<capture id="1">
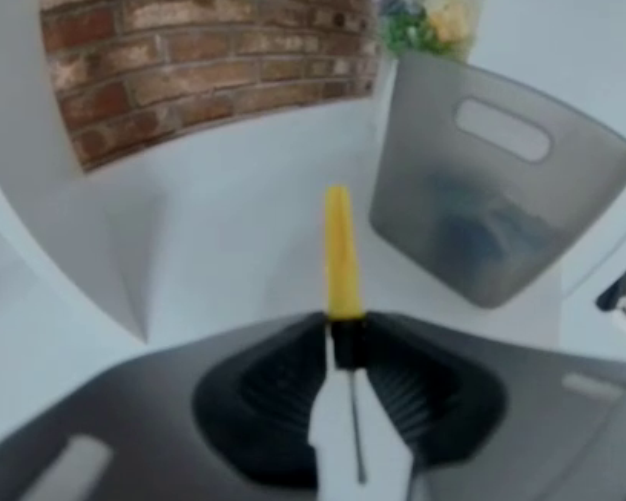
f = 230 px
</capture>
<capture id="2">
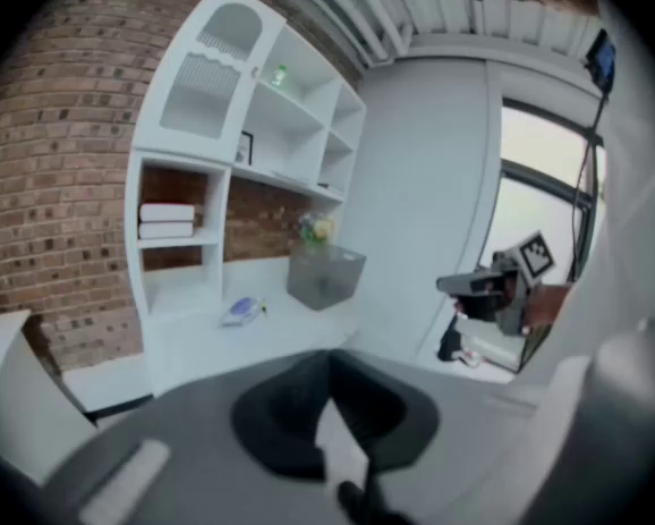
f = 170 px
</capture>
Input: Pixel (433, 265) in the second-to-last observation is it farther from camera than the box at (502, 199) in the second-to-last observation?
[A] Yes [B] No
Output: A
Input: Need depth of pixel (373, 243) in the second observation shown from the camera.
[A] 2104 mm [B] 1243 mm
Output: B
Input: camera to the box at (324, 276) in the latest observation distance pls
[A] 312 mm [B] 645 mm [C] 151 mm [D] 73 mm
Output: B
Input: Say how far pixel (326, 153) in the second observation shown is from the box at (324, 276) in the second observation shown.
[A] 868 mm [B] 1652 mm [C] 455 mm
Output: A
